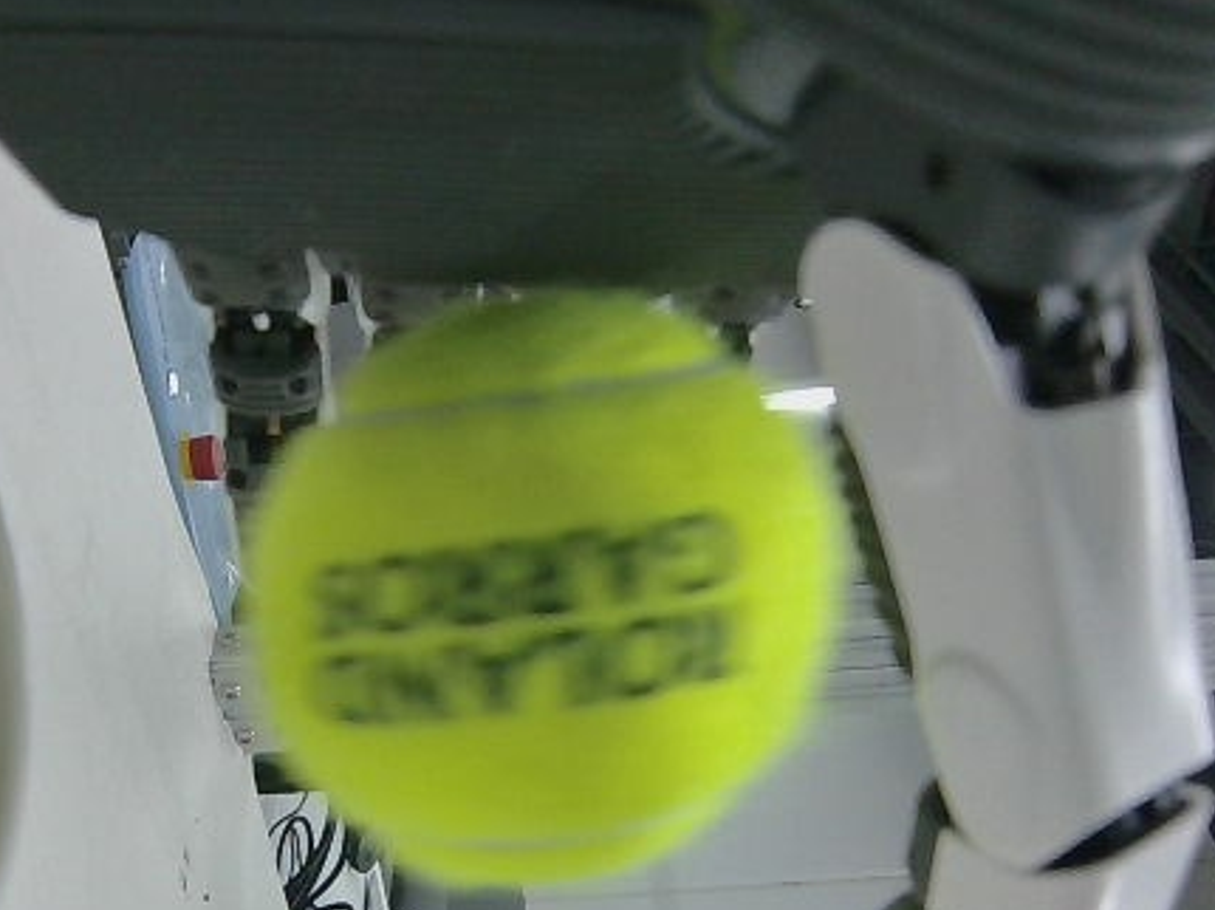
The distance between the lens and the ball is 10.0 centimeters.
The true width of the ball is 4.7 centimeters.
